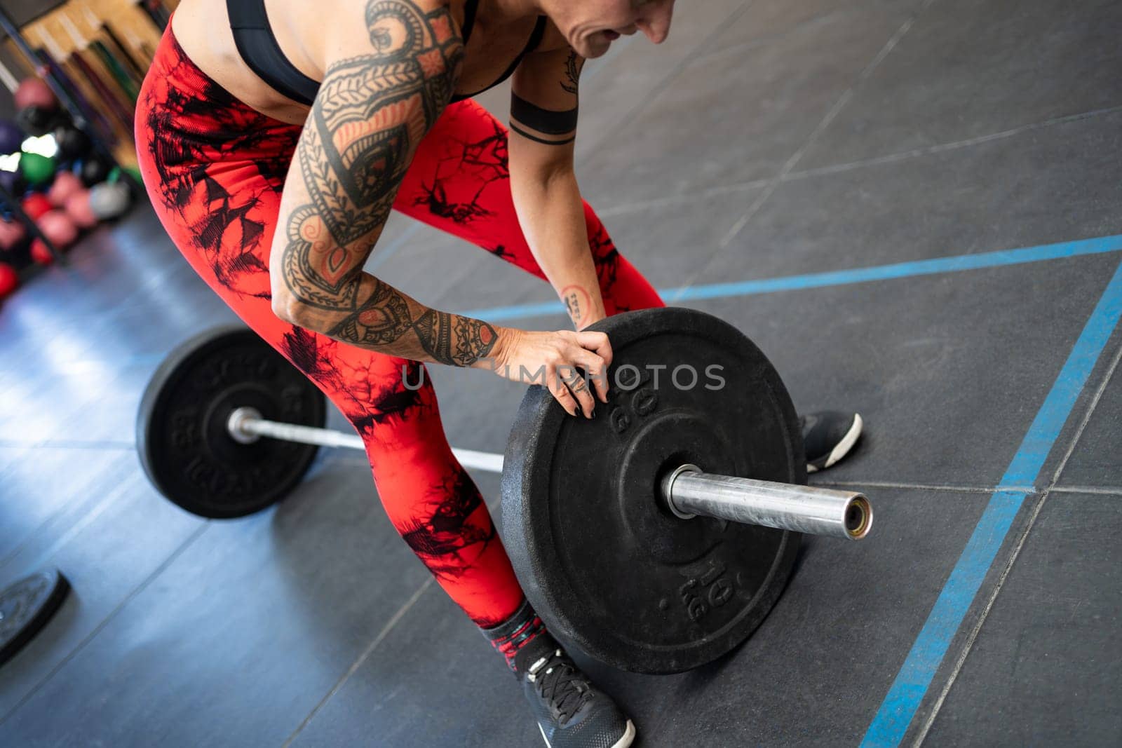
the textured rubber weight plate located at <620, 510>_width: 0.42 m
length of the red patterned leggings located at <230, 256>: 0.95 m
the red patterned leggings located at <230, 256> width estimate: 0.41 m
